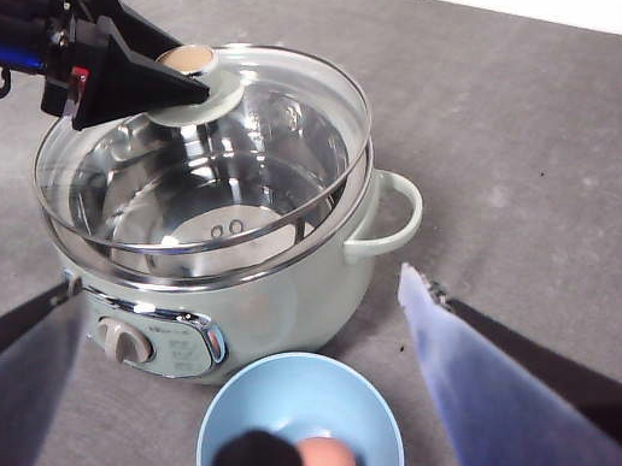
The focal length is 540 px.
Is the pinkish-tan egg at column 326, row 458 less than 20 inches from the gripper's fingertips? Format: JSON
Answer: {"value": true}
